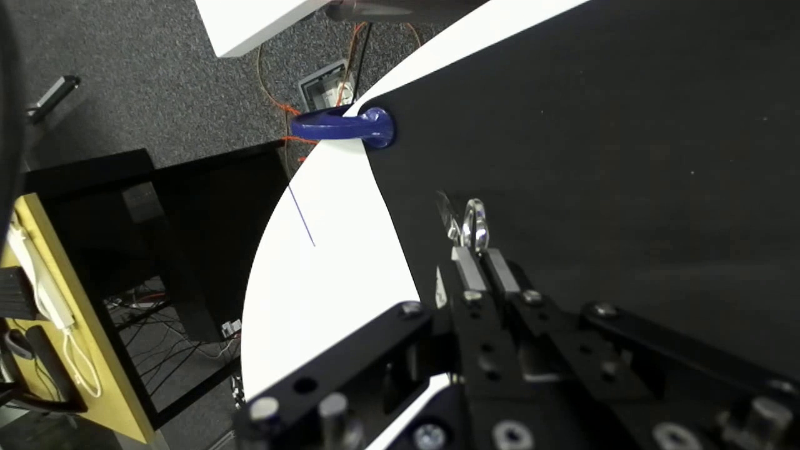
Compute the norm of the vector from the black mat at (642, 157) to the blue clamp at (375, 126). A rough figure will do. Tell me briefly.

Approximately 18 centimeters.

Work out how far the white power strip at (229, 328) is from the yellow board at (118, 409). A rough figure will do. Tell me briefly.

Around 31 centimeters, point to point.

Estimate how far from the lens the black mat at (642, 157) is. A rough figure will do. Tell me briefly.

Estimated at 24 centimeters.

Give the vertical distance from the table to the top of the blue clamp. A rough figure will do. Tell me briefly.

It reaches 3 centimeters.

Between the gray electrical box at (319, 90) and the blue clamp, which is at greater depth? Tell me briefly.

The gray electrical box.

